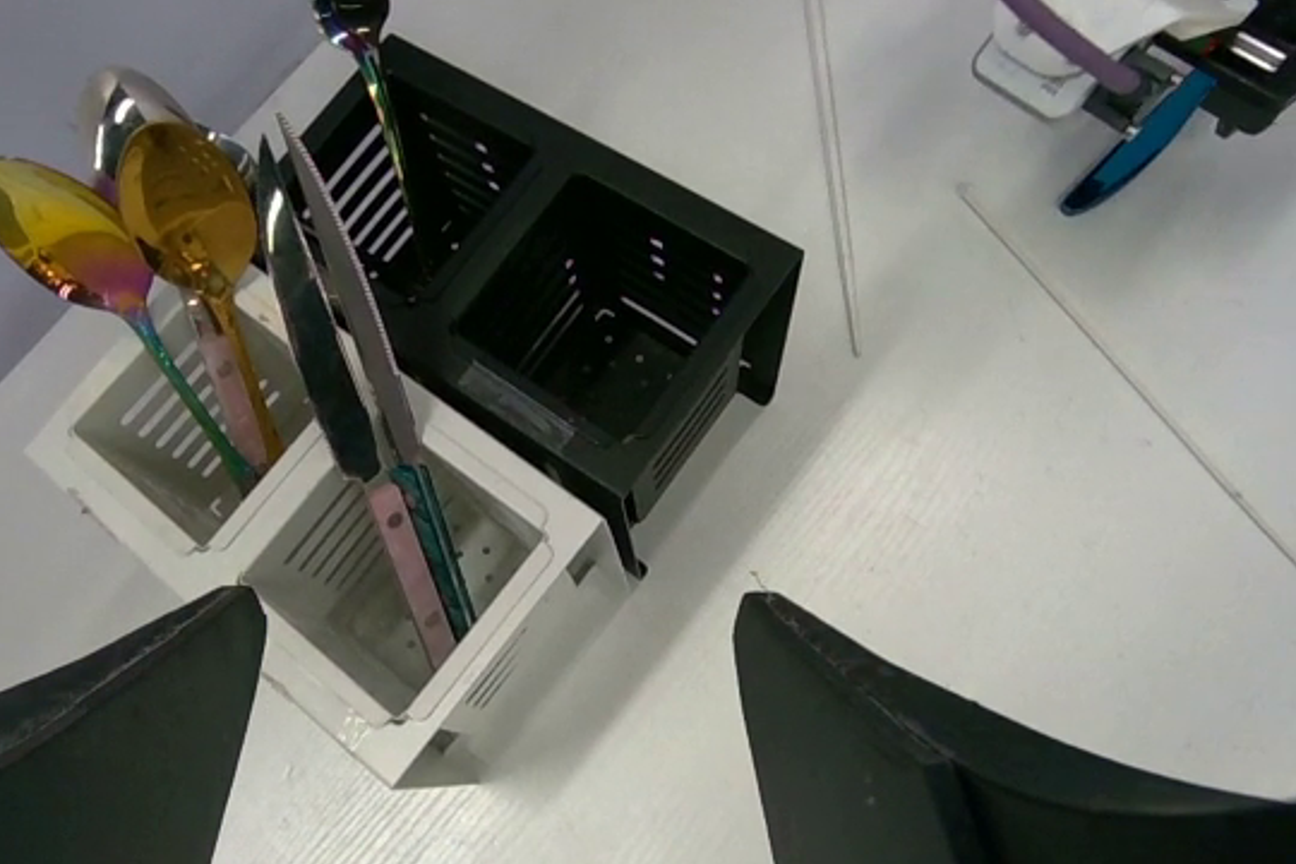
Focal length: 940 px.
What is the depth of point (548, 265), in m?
0.36
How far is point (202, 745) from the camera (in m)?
0.12
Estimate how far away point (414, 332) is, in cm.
32.7
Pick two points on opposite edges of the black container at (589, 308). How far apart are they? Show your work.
Real size ≈ 19.5 cm
Edge pixels: (316, 121), (718, 413)
Size in pixels = √((718 - 316)² + (413 - 121)²) = 497 px
